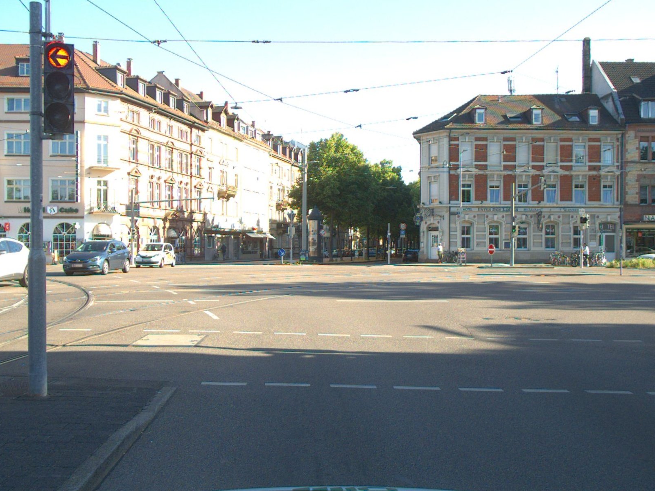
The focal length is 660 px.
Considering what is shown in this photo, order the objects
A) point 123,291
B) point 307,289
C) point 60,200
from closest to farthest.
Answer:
point 123,291 → point 307,289 → point 60,200

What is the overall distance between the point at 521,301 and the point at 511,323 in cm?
484

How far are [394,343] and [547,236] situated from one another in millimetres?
52303

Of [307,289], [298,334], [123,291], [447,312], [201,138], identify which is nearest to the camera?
[298,334]

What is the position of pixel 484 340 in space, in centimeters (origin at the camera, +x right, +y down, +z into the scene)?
(244, 141, 1037)

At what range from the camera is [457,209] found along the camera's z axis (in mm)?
58035

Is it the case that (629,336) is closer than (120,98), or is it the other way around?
(629,336)

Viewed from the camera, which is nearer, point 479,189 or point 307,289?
point 307,289

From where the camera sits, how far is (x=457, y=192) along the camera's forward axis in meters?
58.2

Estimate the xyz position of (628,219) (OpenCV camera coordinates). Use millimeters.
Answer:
(26504, -2166, 58942)

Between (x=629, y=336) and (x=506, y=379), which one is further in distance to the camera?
(x=629, y=336)

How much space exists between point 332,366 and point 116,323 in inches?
201

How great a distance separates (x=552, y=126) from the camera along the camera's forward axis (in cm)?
5818

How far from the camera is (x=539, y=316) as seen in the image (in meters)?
14.1

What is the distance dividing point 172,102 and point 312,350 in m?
66.7

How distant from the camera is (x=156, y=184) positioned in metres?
66.0

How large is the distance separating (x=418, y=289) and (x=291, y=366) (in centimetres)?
1320

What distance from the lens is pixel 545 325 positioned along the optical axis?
40.8 ft

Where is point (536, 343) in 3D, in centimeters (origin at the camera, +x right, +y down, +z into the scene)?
(323, 145, 1035)

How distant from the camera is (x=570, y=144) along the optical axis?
58681 mm

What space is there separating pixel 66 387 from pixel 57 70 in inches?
115

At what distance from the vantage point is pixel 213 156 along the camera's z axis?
78544 millimetres

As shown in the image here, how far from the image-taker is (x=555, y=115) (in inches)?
2367
